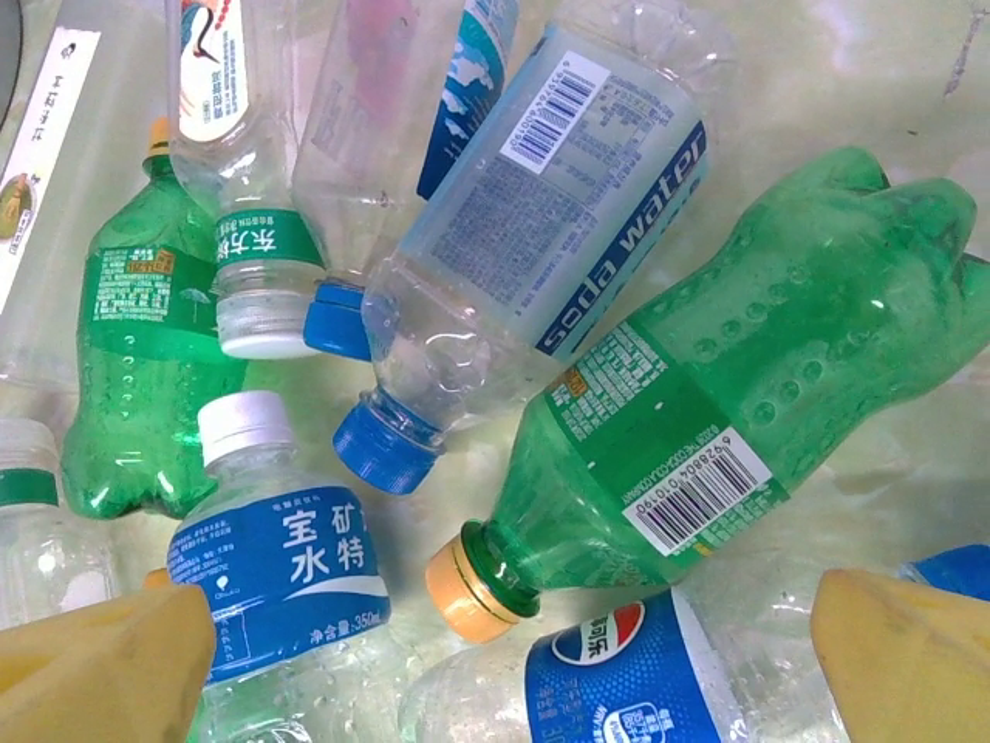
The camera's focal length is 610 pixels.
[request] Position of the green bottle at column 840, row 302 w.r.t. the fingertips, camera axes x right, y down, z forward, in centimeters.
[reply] [7.4, -5.2, 4.0]
